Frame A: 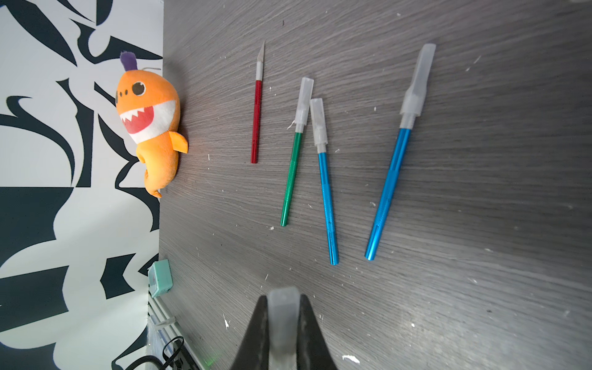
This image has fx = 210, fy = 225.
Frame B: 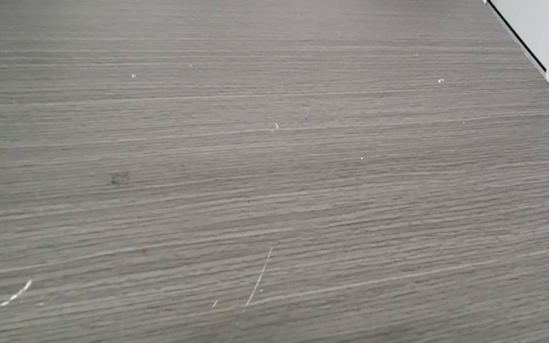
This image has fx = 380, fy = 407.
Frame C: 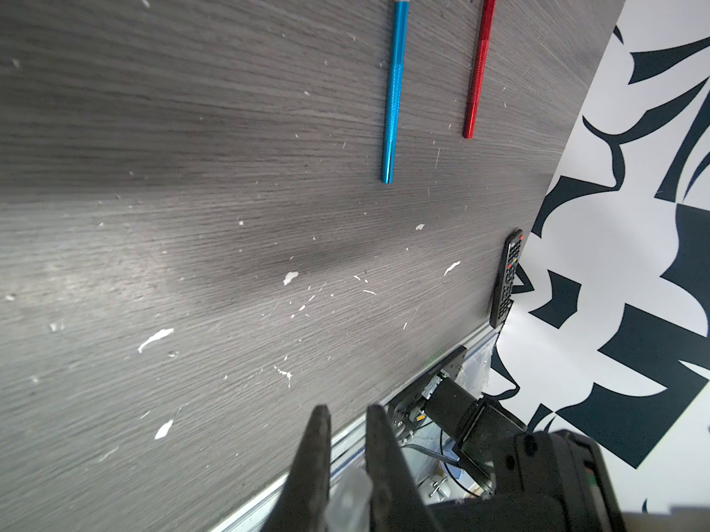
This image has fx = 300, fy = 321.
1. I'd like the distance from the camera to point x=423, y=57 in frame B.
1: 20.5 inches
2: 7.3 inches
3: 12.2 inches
3
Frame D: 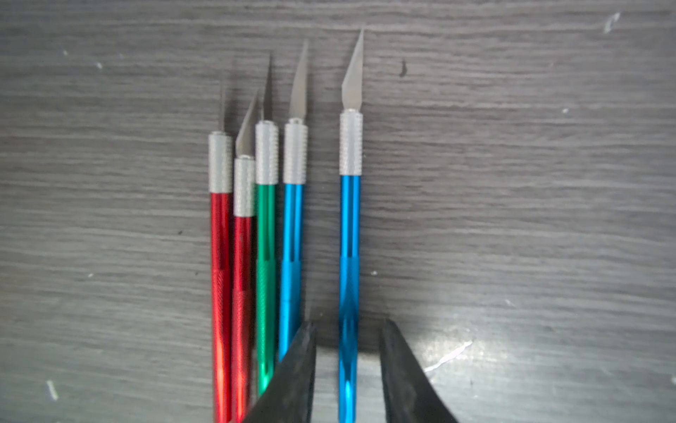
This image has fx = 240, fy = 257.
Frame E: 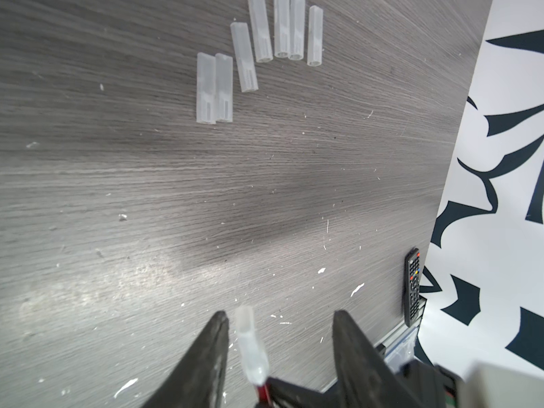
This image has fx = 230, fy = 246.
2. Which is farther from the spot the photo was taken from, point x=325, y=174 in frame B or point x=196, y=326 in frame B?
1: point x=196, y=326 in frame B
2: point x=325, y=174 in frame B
2
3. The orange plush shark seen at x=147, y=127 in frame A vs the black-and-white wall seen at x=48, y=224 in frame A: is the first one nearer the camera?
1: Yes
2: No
1
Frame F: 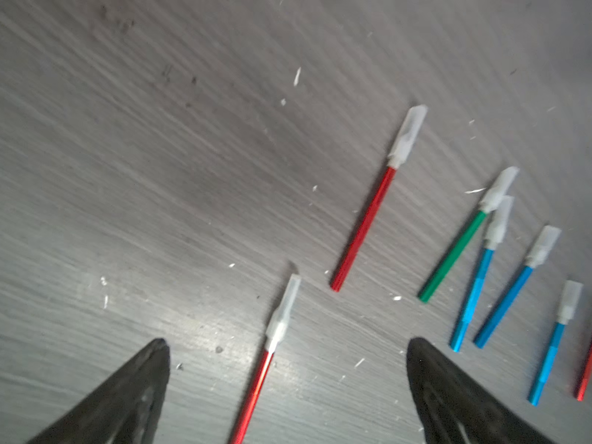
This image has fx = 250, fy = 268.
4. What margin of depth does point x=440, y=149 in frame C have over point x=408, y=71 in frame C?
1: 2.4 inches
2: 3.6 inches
1
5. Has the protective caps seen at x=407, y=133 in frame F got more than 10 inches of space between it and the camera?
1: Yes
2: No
2
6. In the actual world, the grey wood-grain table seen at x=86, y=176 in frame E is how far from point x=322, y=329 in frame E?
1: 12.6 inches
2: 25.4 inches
1
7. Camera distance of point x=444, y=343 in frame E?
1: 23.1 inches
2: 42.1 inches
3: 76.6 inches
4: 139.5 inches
1
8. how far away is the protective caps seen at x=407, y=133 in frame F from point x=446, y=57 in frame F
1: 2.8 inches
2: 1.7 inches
1
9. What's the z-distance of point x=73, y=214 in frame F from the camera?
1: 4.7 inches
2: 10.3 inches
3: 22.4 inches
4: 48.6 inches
1
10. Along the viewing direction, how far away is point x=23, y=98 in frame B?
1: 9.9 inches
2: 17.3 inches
1
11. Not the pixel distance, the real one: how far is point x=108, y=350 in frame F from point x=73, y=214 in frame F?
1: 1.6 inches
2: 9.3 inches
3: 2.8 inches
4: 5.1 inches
3
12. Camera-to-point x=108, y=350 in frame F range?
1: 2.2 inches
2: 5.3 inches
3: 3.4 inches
2
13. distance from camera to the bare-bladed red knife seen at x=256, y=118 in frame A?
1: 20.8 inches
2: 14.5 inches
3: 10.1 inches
3
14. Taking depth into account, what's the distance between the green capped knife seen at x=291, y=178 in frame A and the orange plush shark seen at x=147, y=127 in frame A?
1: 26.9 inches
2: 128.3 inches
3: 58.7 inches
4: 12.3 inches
4
